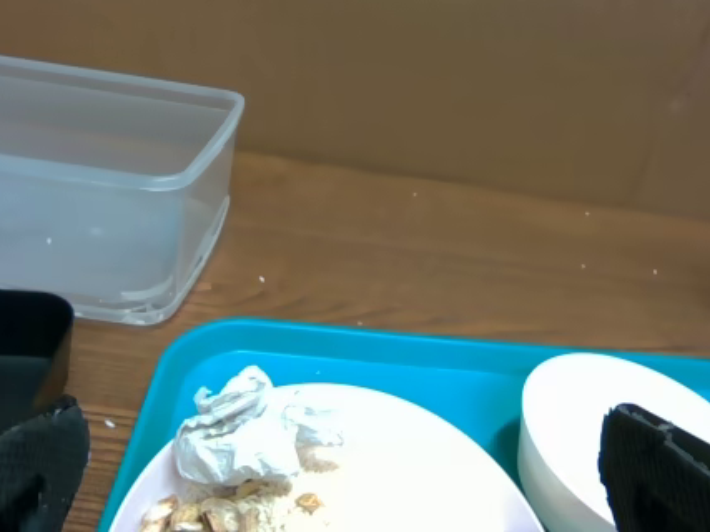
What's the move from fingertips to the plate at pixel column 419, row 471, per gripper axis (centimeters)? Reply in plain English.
3.8 cm to the right, 15.8 cm down and 12.4 cm forward in the gripper frame.
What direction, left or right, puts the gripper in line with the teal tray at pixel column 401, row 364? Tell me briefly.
Right, that's it.
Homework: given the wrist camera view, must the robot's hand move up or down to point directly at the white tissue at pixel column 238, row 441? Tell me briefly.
Down, in its own frame.
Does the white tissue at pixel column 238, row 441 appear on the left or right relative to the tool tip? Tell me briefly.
From what I can see, left.
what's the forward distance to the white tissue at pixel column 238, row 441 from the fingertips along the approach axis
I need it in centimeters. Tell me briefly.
9.9 cm forward.
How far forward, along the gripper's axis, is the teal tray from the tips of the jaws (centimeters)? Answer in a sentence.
I'd say 20.5 cm.
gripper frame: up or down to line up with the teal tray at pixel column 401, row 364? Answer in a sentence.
For pointing at the teal tray at pixel column 401, row 364, the required vertical shift in gripper coordinates is down.
